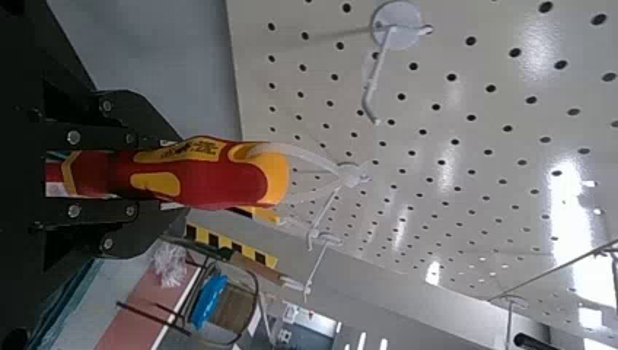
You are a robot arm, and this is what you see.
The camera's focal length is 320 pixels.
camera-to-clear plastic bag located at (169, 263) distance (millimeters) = 2557
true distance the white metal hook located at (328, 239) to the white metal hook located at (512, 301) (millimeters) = 285
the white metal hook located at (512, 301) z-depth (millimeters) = 463
